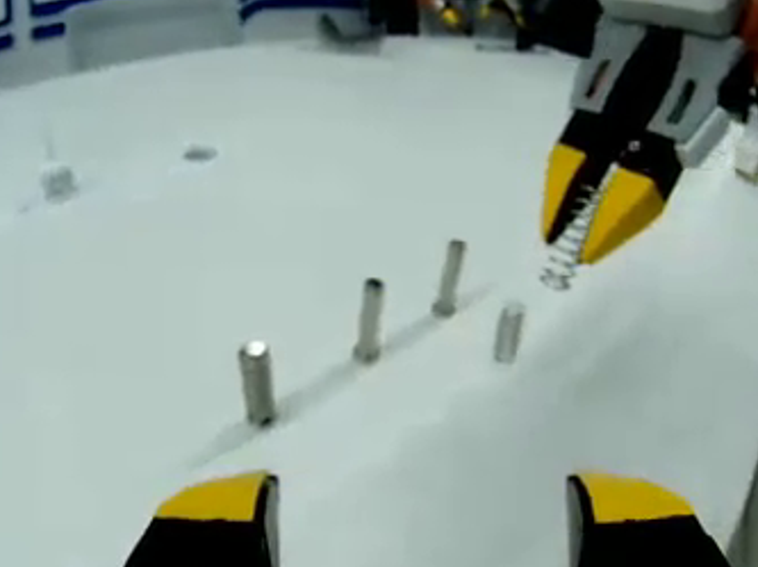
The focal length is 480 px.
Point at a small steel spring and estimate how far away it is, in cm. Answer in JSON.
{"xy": [561, 269], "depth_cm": 23.0}
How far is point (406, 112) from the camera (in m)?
0.722
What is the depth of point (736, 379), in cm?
31.9
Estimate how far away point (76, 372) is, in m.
0.239
